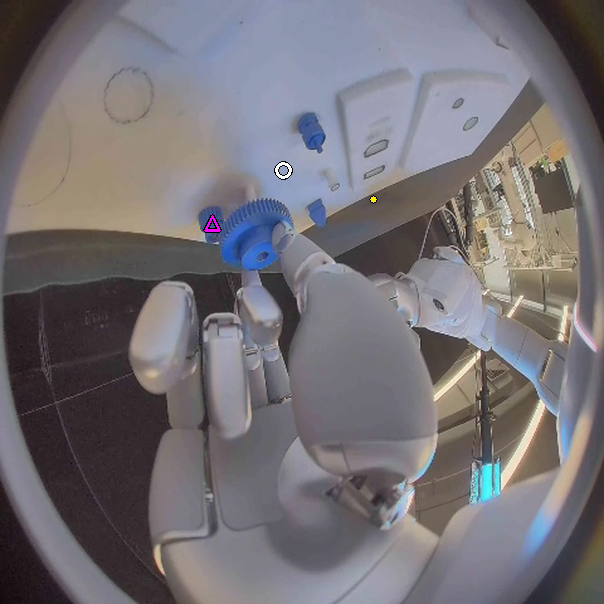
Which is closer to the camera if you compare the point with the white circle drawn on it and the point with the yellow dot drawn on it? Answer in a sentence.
Out of the point with the white circle drawn on it and the point with the yellow dot drawn on it, closest to the camera is the point with the white circle drawn on it.
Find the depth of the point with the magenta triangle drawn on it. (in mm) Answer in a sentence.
The scene depth at the point with the magenta triangle drawn on it is 126 millimeters.
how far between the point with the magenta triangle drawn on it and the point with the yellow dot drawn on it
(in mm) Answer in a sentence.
Measured point to point, the point with the magenta triangle drawn on it and the point with the yellow dot drawn on it are 238 millimeters apart.
